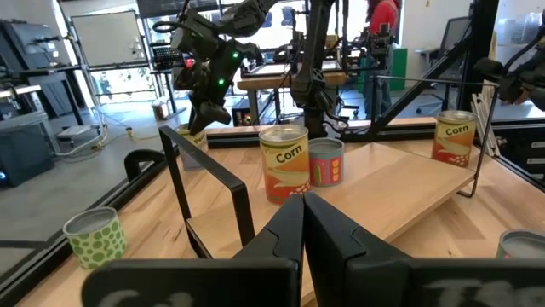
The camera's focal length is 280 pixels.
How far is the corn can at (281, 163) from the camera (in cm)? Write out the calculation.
Actual span ≈ 6.3 cm
Endpoints: (262, 165), (308, 162)
Span in the image = √((308 - 262)² + (165 - 162)²) = 46 px
Depth = focal length × actual span / span in the image = 280 × 6.3 / 46 = 38.3 cm
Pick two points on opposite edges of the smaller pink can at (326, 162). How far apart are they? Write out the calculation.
Actual span ≈ 8.1 cm
Endpoints: (326, 137), (326, 186)
Span in the image = 186 - 137 = 49 px
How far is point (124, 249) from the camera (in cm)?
39.7
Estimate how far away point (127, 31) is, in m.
3.547
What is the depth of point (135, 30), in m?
3.535
